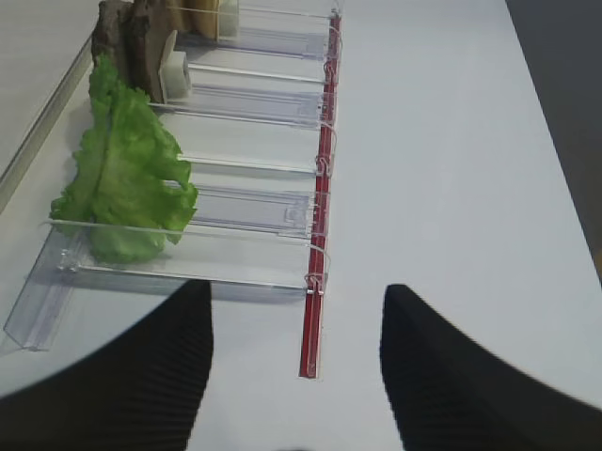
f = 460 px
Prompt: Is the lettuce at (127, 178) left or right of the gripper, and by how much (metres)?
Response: It comes to 0.112 meters to the left.

